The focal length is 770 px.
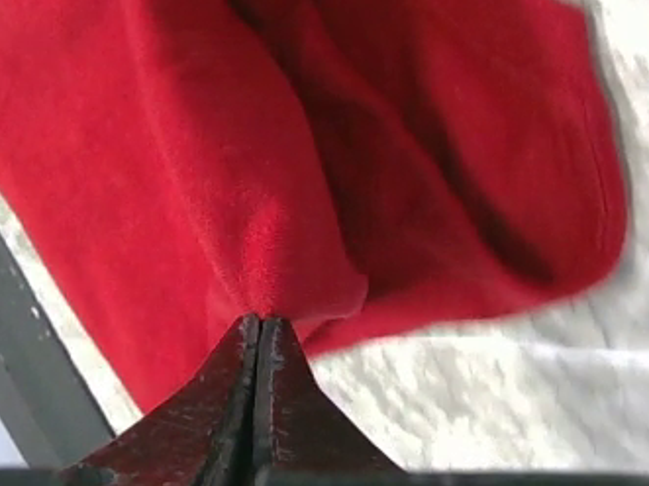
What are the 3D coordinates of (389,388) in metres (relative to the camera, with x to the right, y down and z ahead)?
(0.022, 0.050, 0.263)

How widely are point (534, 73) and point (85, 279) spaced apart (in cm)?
19.0

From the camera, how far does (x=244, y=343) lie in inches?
4.93

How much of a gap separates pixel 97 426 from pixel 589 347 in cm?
28.6

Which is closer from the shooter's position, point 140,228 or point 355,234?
point 355,234

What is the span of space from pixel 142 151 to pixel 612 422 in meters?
0.167

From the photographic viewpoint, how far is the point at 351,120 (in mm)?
219

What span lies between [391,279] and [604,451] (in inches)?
3.01

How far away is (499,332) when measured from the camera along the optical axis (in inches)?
8.92

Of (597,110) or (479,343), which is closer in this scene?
(597,110)

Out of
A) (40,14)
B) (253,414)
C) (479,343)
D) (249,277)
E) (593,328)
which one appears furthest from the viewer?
(40,14)

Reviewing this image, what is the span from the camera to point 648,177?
0.185 metres

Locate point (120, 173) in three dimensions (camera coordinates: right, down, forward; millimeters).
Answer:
(-71, -24, 266)

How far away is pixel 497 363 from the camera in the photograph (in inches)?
9.09

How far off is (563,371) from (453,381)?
3.8 centimetres

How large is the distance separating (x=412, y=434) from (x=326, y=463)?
0.628ft

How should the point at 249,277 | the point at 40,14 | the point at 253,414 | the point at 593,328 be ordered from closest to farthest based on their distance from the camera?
the point at 253,414
the point at 249,277
the point at 593,328
the point at 40,14

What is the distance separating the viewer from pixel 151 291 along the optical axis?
281 millimetres

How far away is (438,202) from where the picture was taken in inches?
8.24

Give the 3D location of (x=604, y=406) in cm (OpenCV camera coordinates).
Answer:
(7.6, 4.5, 21.4)

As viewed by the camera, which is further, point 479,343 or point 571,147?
point 479,343

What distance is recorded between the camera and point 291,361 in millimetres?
117

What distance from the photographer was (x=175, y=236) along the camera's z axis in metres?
0.266
